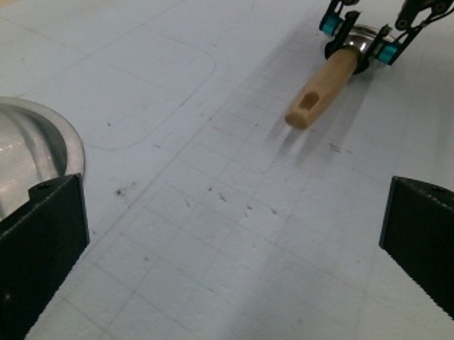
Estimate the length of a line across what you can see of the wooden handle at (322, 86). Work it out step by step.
Physical span ≈ 2.3 cm
Edge pixels: (312, 78), (335, 97)
Span in the image = √((335 - 312)² + (97 - 78)²) = 30 px
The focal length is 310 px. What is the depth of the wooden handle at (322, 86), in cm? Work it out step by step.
Depth = focal length · physical span / span in the image = 310 · 2.3 / 30 = 23.8 cm
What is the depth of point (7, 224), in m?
0.067
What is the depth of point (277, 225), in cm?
17.2
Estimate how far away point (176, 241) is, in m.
0.161
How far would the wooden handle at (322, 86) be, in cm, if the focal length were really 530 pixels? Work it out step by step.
Depth = focal length · physical span / span in the image = 530 · 2.3 / 30 = 40.6 cm
